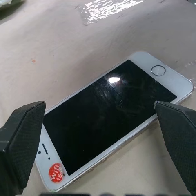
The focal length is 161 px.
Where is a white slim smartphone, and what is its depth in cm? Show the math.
Location: (114, 79)
Opposite edges: (36, 163), (171, 69)
Apparent size = √((171 − 36)² + (163 − 69)²) = 165 px
Physical size ≈ 11.9 cm
Distance = focal length × physical size ÷ apparent size = 161 × 11.9 ÷ 165 = 11.6 cm
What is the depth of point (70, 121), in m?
0.12
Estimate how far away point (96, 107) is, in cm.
11.8
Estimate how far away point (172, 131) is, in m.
0.08
